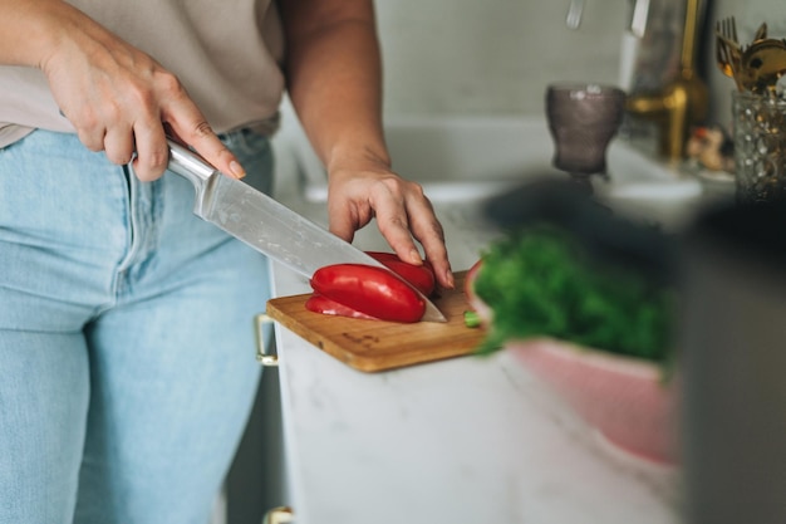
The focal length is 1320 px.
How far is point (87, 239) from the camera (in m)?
1.163
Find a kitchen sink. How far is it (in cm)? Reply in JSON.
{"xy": [514, 162], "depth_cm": 185.1}
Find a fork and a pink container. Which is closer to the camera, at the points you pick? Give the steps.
Fork: at (728, 50), depth ≈ 127.9 cm
Pink container: at (605, 390), depth ≈ 80.2 cm
Comparison: 80.2 < 127.9
Answer: pink container
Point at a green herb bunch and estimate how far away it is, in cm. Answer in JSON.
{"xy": [571, 297], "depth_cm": 78.1}
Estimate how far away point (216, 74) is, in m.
1.207
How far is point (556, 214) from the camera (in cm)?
69.1
